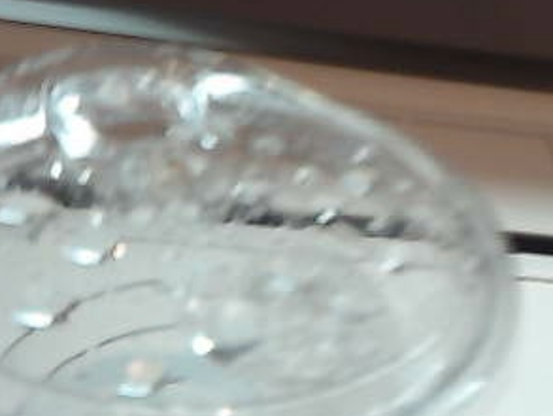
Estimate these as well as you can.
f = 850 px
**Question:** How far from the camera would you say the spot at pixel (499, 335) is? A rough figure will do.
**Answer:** 27 cm

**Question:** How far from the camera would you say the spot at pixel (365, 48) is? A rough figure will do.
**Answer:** 43 cm

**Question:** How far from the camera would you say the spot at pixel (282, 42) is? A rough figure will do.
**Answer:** 43 cm

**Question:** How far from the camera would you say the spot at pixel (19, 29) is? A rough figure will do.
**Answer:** 43 cm

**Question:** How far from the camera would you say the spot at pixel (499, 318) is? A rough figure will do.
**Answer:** 28 cm

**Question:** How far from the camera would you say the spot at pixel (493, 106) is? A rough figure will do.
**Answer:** 42 cm

